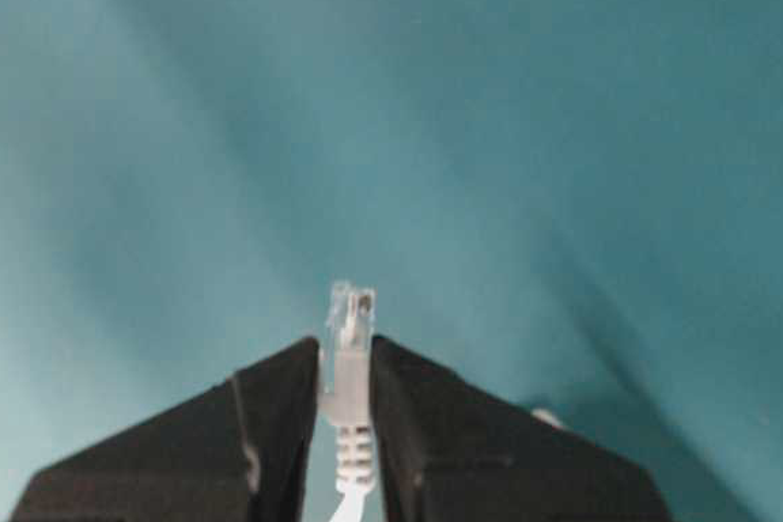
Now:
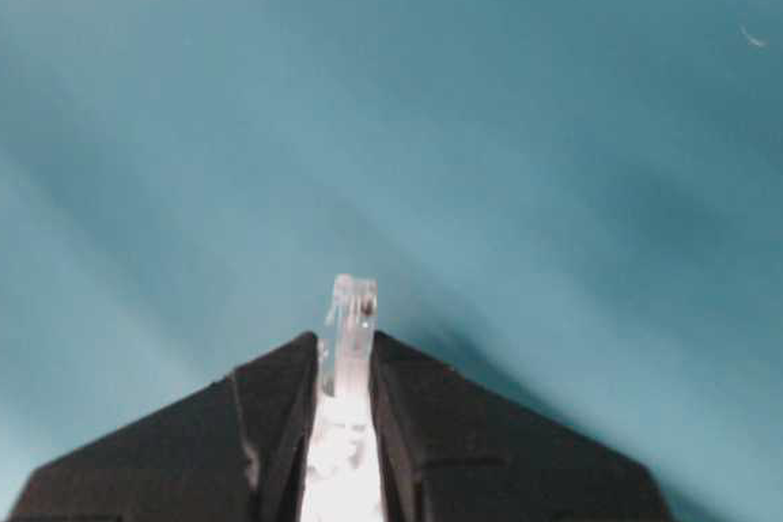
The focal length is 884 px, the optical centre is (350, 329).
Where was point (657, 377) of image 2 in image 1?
out of view
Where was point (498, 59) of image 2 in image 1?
[766, 160]
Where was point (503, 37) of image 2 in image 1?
[778, 140]
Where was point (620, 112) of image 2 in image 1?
out of view
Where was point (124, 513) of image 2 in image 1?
on the gripper
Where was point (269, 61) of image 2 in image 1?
[517, 99]
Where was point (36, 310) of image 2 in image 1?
[189, 288]
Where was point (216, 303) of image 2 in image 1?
[396, 331]
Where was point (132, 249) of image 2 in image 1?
[315, 252]
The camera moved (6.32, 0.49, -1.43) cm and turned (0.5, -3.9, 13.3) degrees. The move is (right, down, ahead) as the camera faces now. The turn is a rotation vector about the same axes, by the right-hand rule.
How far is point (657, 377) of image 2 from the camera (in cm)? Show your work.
Match in image 1: out of view, so can't triangulate
Depth by eye ≈ 20.6 cm
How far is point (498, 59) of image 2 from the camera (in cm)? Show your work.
Match in image 1: (766, 160)
Lens distortion: small
Corrected for the turn = (766, 160) rotated by (-0.5, 3.9, -13.3) degrees = (789, 61)
Parallax in x = 789 − 498 = 291 px
Pixels from centre = 789 − 350 = 439 px
Depth = (focal length × move right − pixels from centre × move ahead) ÷ parallax = (884 × 6.32 − 439 × (-1.43)) ÷ 291 = (5586.88 − (-627.77)) ÷ 291 = 6214.65 ÷ 291 = 21.4 cm
